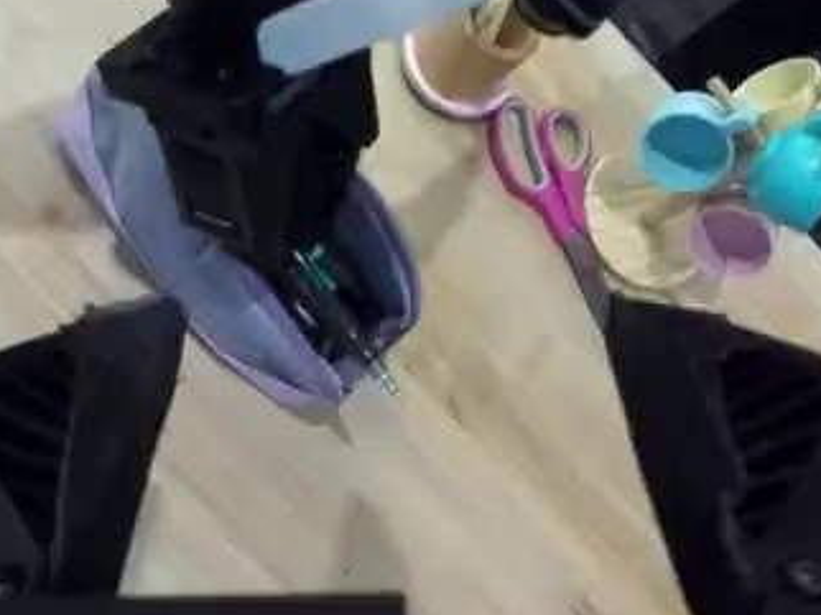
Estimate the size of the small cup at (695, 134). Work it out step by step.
Actual size ≈ 6.1 cm
Endpoints: (671, 190), (712, 97)
Size in the image = √((712 − 671)² + (190 − 97)²) = 102 px
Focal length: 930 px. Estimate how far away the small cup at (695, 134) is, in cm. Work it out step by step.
Distance from the camera = focal length × actual size ÷ size in the image = 930 × 6.1 ÷ 102 = 55.6 cm
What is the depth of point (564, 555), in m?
0.56
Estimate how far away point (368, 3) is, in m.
0.27
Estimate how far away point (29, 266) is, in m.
0.49
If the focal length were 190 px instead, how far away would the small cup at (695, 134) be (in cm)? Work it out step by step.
Distance from the camera = focal length × actual size ÷ size in the image = 190 × 6.1 ÷ 102 = 11.4 cm
